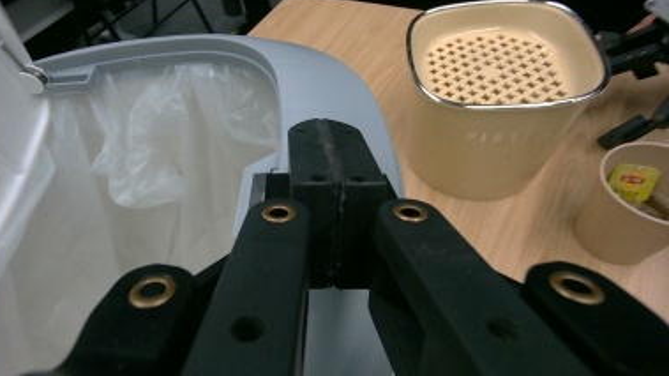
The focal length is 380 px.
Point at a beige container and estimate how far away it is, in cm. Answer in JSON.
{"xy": [509, 60], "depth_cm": 34.0}
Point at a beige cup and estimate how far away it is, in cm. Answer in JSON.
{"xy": [623, 235], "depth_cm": 28.6}
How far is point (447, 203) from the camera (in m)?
0.378
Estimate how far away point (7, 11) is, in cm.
164.9
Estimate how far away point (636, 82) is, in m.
0.430
